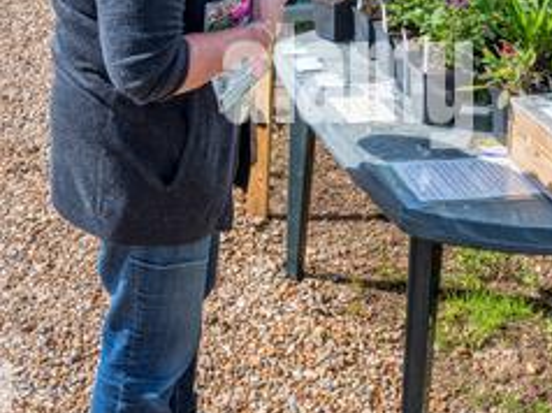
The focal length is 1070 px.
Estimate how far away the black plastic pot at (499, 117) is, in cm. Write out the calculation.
Opposite edges: (499, 88), (499, 140)
Actual span ≈ 11.8 cm
Span in the image = 140 - 88 = 52 px
Depth = focal length · actual span / span in the image = 1070 · 11.8 / 52 = 242.8 cm
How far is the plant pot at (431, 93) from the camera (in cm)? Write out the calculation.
Opposite edges: (446, 66), (446, 127)
Actual span ≈ 14.4 cm
Span in the image = 127 - 66 = 61 px
Depth = focal length · actual span / span in the image = 1070 · 14.4 / 61 = 252.6 cm
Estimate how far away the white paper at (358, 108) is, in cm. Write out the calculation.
Opposite edges: (334, 110), (391, 110)
Actual span ≈ 14.3 cm
Span in the image = 391 - 334 = 57 px
Depth = focal length · actual span / span in the image = 1070 · 14.3 / 57 = 268.4 cm
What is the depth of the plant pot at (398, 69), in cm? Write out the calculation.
Opposite edges: (399, 37), (404, 94)
Actual span ≈ 14.7 cm
Span in the image = √((404 - 399)² + (94 - 37)²) = 57 px
Depth = focal length · actual span / span in the image = 1070 · 14.7 / 57 = 275.9 cm
